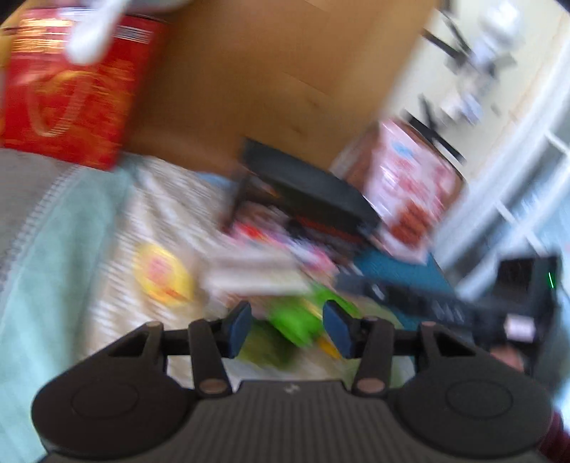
<question>Report the depth value at the point at column 176, row 442.</question>
<answer>about 3.8 centimetres</answer>
<question>The point at column 350, row 243 and the point at column 150, row 276: which is further from the camera?</question>
<answer>the point at column 350, row 243</answer>
<question>What's nearer the camera in this picture, the point at column 198, row 289 or the point at column 415, row 105?</question>
<answer>the point at column 198, row 289</answer>
<question>Using depth, how far is the point at column 415, row 105 from the point at column 198, row 289?</question>
<answer>about 49.4 centimetres</answer>
<question>Less than 10 centimetres from the camera: is that where the point at column 322, row 344 is?</question>
<answer>no</answer>
<question>How far off is the point at column 504, row 230 from whoever took this picture?</question>
<answer>about 55.4 centimetres</answer>
<question>Find the real distance, not the image one, between the point at column 322, row 344 and the point at column 504, row 230.</question>
<answer>about 64.8 centimetres</answer>
<question>how far apart the point at column 350, row 243 and the point at column 150, row 276</question>
<answer>about 24.8 centimetres</answer>
